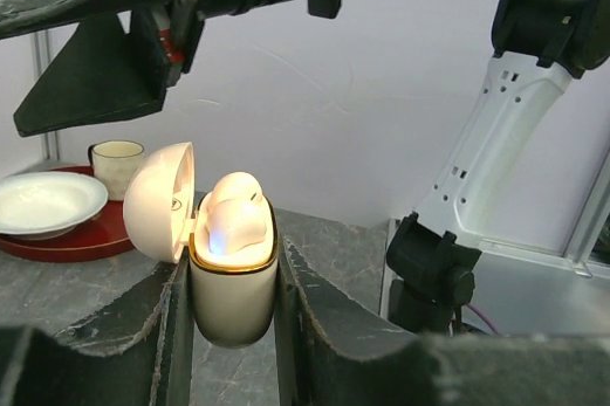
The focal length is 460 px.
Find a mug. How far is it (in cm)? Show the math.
Pixel: (116, 160)
Endpoints: (116, 140), (116, 200)
Size in the image = 200 - 140 = 60 px
Actual size ≈ 11.0 cm
Depth = focal length · actual size / size in the image = 460 · 11.0 / 60 = 84.3 cm
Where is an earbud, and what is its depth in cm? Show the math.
Pixel: (237, 225)
Endpoints: (210, 232), (262, 215)
Size in the image = √((262 - 210)² + (232 - 215)²) = 55 px
Actual size ≈ 1.4 cm
Depth = focal length · actual size / size in the image = 460 · 1.4 / 55 = 11.7 cm
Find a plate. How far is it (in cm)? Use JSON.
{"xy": [39, 205], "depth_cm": 74.1}
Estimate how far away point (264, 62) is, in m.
0.80
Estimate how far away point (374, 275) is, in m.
0.67
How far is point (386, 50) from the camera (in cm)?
73.1
